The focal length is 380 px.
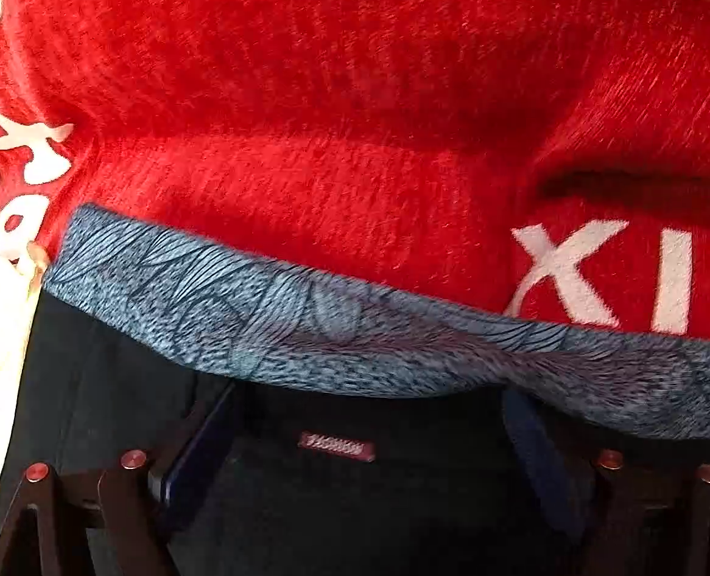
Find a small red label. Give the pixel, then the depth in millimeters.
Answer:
(337, 447), 113 millimeters

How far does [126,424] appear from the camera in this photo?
12.7 cm

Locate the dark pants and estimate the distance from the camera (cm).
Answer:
(371, 547), 10.0 cm

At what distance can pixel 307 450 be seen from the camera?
0.11 meters

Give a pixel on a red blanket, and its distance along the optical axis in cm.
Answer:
(310, 48), 10.9 cm

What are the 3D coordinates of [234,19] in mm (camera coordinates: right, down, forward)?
(-43, -93, 100)

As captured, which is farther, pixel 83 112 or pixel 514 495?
pixel 83 112

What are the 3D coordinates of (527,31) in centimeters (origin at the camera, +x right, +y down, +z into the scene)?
(5.0, -7.5, 8.2)

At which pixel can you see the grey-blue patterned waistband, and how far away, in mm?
[310,309], 118 mm

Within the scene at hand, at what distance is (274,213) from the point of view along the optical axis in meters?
0.15

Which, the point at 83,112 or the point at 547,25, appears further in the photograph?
the point at 83,112

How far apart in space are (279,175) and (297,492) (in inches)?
4.88

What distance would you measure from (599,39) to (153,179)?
0.20 metres

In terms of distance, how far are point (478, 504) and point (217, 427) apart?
0.274 ft

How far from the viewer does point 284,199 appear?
149 millimetres

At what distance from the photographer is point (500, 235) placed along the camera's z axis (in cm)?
12.9

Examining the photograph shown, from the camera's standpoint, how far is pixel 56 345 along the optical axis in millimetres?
146

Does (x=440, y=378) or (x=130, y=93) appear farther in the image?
(x=130, y=93)

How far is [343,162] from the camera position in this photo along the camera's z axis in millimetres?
148

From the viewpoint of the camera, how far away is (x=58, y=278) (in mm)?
131
